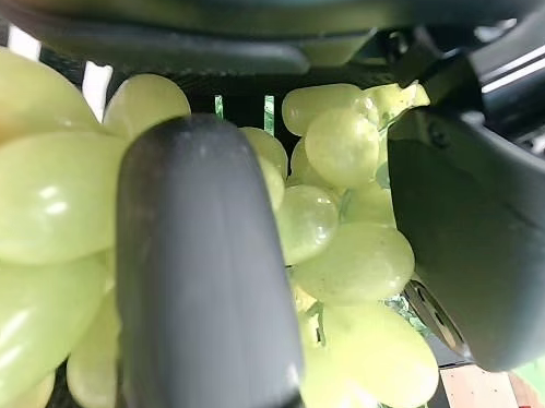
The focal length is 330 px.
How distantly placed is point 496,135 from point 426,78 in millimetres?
17

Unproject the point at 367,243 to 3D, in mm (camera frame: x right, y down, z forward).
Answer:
(24, 10, 83)

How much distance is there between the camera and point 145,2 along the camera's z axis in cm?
4.5

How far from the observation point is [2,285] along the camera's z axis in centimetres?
6.6

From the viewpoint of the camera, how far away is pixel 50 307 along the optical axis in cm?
6.9

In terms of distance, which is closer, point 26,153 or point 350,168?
point 26,153

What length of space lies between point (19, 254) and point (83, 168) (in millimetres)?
21

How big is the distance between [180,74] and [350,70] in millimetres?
43

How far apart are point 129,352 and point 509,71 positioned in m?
0.070

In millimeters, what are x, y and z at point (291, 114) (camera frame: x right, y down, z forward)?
(6, -27, 100)

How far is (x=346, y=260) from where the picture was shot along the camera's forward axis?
0.271 feet

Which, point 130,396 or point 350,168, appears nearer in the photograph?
point 130,396

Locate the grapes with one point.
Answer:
[28,206]

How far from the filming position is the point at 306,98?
96mm

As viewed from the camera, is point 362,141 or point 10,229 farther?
point 362,141

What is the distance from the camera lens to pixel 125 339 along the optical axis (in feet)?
0.159

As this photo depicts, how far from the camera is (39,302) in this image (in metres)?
0.068

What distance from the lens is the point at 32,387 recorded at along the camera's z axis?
0.246ft
